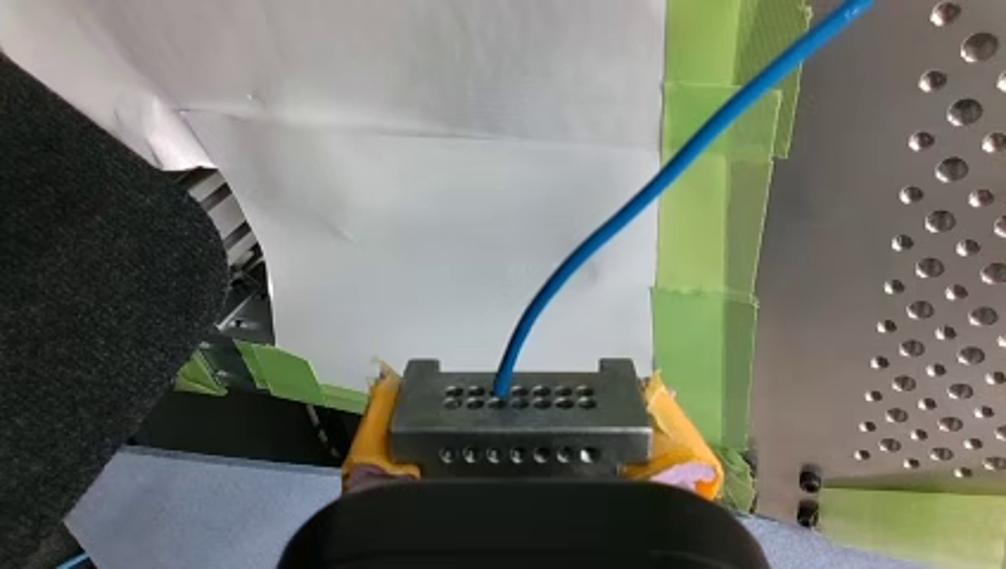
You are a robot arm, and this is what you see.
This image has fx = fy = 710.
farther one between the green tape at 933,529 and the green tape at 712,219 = green tape at 933,529
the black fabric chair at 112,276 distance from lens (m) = 0.386
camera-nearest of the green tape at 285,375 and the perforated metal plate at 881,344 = perforated metal plate
